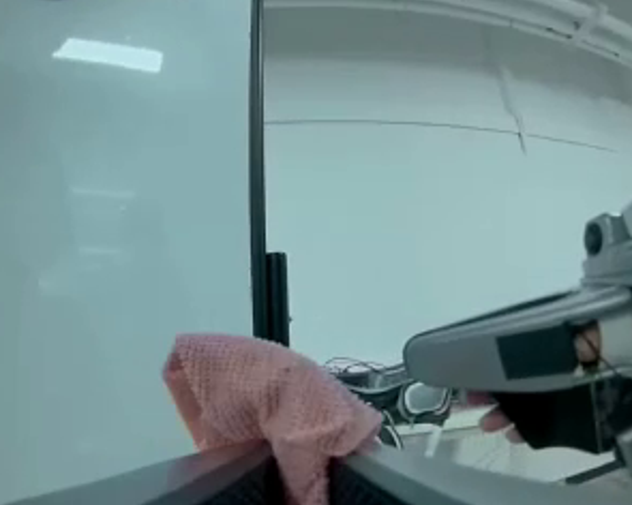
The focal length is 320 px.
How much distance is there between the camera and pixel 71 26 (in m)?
0.143

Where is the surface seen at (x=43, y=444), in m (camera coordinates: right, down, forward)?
(-0.127, 0.090, 0.107)

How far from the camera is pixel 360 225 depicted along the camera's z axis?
5.118 feet

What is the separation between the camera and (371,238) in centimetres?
155.1

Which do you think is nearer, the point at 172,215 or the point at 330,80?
the point at 172,215

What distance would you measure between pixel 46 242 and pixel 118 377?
3.22 inches

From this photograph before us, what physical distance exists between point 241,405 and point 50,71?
7.74 inches

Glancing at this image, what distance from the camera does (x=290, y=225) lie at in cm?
154.2

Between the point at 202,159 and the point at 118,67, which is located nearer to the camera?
the point at 118,67

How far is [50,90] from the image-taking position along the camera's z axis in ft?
0.436

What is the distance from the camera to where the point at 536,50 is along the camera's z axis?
6.142 ft

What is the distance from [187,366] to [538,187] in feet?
6.782

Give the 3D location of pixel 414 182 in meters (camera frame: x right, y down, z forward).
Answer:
(0.502, -0.355, 1.620)

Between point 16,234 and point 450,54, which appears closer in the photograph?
point 16,234

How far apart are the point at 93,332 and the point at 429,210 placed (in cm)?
162.5

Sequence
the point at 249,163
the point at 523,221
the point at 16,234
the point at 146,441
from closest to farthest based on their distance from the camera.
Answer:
the point at 16,234
the point at 146,441
the point at 249,163
the point at 523,221

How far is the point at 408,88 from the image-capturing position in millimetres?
1732

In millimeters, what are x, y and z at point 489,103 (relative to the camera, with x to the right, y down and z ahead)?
(1030, -881, 1745)

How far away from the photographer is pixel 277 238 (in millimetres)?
1528

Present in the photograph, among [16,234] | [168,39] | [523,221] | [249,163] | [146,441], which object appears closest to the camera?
[16,234]

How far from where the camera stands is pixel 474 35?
72.99 inches

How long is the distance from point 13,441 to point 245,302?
0.181 m

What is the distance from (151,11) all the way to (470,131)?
1.861m
